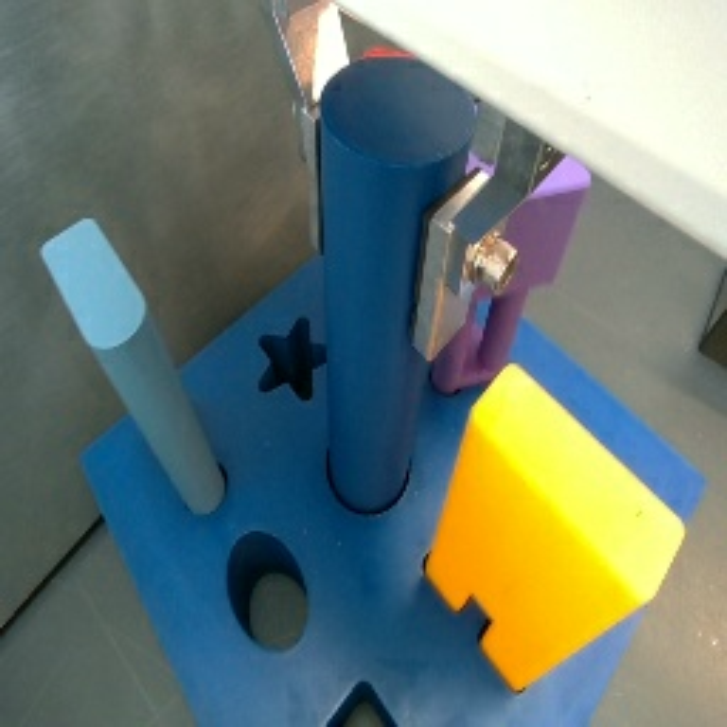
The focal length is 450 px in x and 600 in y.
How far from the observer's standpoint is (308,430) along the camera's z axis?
0.238 metres

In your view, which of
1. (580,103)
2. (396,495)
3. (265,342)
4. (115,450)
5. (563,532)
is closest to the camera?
(580,103)

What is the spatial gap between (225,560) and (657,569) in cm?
17.2

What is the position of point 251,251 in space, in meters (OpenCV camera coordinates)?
(-0.077, -0.065, 0.332)

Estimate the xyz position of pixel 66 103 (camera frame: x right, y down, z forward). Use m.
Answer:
(-0.166, -0.114, 0.254)

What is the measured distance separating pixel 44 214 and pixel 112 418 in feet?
0.312

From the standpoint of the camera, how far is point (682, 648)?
0.759 feet

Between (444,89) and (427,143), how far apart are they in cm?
2.4

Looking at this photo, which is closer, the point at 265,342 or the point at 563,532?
the point at 563,532

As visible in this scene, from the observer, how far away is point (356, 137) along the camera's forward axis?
116 millimetres

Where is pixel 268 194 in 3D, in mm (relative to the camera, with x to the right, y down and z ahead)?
(-66, -98, 337)

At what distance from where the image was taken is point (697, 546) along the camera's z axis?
25.4 centimetres

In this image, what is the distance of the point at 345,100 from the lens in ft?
0.409

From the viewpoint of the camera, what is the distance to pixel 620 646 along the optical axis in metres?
0.187

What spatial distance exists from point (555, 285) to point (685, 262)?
0.112 meters

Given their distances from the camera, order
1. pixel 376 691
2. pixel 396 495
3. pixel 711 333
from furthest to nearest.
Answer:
1. pixel 711 333
2. pixel 396 495
3. pixel 376 691

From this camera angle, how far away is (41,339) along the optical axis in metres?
0.247

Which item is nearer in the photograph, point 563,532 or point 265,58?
point 563,532

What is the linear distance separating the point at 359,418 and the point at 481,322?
12.5 centimetres

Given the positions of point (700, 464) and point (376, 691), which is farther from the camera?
point (700, 464)

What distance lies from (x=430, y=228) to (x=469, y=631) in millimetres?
139

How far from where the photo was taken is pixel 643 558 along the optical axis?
0.340 ft

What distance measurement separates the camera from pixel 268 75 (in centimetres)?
33.0
